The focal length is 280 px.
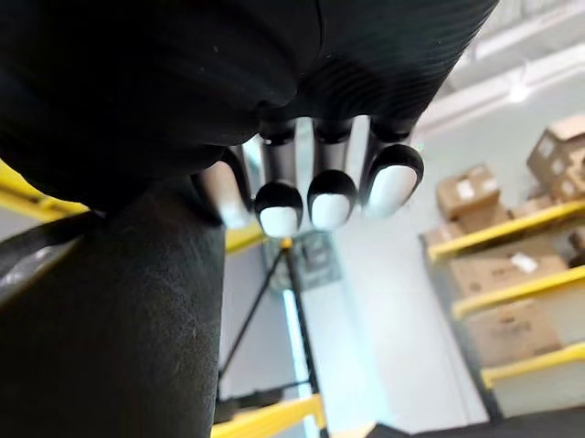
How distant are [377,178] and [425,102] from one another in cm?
2.8

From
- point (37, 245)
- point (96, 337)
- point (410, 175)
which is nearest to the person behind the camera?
point (96, 337)

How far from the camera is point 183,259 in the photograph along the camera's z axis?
7.2 cm

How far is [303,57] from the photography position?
5.3cm

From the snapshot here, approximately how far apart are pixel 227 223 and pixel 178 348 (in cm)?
5.6

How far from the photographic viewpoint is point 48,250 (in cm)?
6.7

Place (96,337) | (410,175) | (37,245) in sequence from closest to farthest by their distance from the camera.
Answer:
1. (96,337)
2. (37,245)
3. (410,175)

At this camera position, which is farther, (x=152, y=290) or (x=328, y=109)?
(x=328, y=109)

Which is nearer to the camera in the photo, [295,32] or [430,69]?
[295,32]

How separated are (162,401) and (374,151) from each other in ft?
0.314

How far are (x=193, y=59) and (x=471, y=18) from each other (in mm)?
60

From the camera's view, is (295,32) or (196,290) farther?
(196,290)

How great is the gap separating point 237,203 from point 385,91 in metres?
0.061

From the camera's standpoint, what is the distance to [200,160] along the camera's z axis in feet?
0.219

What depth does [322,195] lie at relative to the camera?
0.111 metres

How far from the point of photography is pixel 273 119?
0.093 metres

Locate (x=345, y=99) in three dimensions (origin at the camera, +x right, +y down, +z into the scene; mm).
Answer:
(17, -37, 77)

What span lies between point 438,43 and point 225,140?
52 millimetres

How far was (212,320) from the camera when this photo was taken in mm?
79

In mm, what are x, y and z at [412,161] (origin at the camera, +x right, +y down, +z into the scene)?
(43, -23, 94)

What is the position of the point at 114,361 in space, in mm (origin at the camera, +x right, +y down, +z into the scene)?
(-29, 23, 47)

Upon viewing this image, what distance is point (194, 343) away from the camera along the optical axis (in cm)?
6.8

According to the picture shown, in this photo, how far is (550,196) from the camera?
5.126 feet
